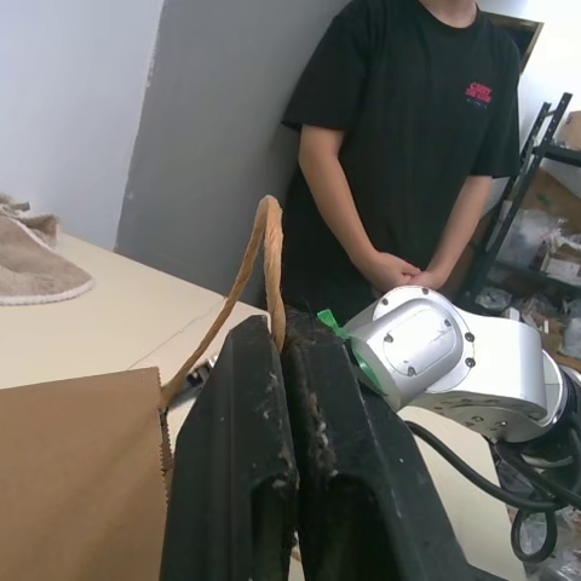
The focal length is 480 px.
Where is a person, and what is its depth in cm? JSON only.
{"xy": [396, 157], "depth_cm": 90.8}
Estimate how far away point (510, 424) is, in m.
0.282
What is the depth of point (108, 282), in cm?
68.3
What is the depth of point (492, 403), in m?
0.262
